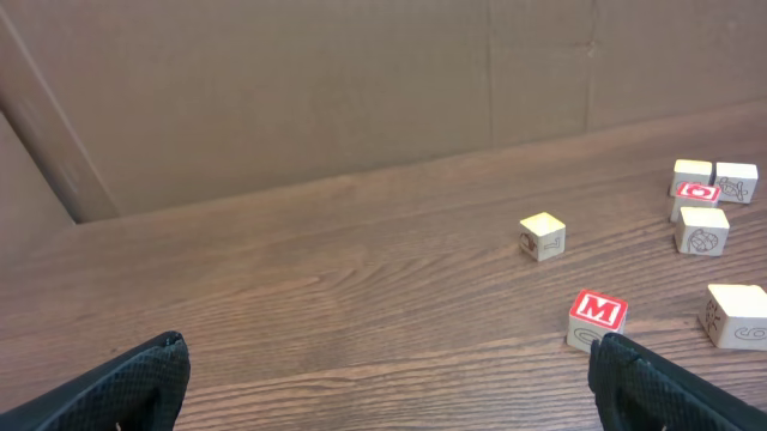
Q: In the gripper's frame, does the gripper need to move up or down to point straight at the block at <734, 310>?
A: down
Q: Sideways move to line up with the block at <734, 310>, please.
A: right: 22.3cm
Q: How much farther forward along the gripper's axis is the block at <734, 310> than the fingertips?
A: roughly 12.4cm
